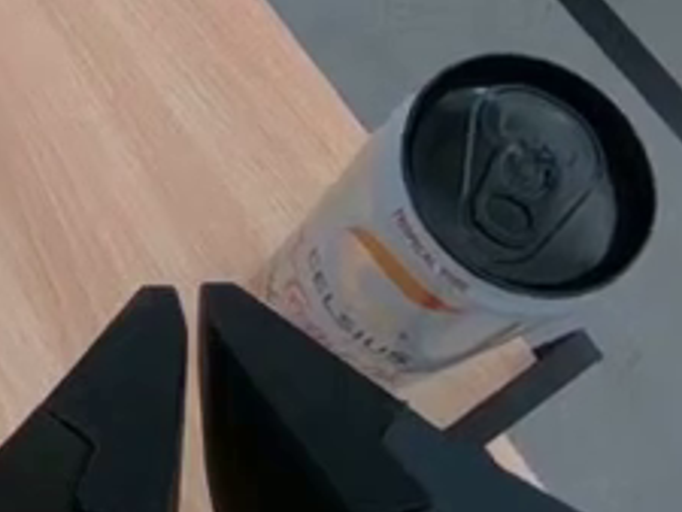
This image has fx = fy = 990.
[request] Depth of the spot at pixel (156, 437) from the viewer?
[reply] It's roughly 7.0 centimetres from the lens.
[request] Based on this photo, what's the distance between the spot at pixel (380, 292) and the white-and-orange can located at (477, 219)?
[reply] ~3.2 centimetres
